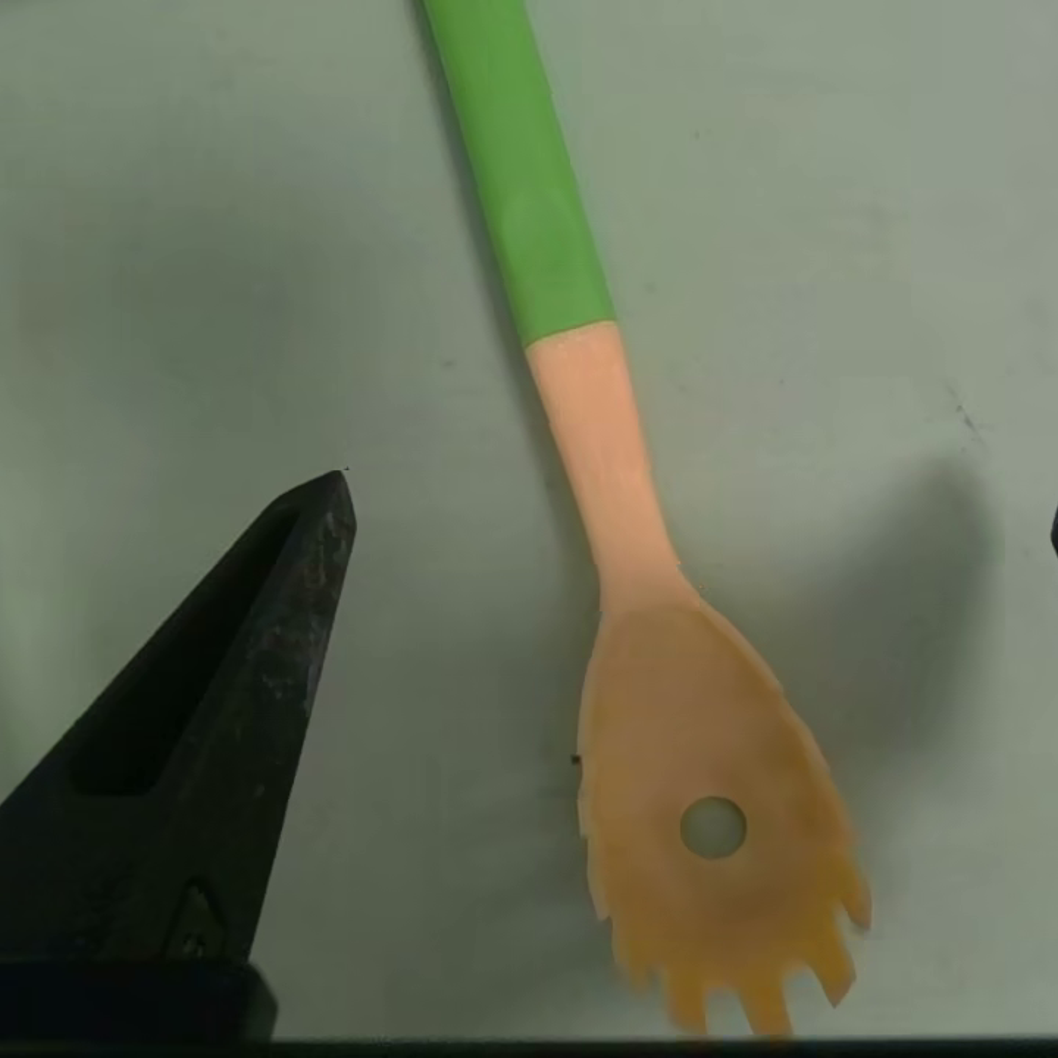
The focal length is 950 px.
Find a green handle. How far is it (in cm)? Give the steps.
Pixel: (507, 130)
Edge pixels: (474, 173), (564, 147)
Size in the image = sqrt((564 - 474)**2 + (173 - 147)**2) = 94 px
Physical size ~ 1.4 cm
Depth = focal length * physical size / size in the image = 950 * 1.4 / 94 = 14.1 cm
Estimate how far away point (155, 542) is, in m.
0.147
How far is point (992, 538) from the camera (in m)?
0.144
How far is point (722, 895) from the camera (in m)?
0.132
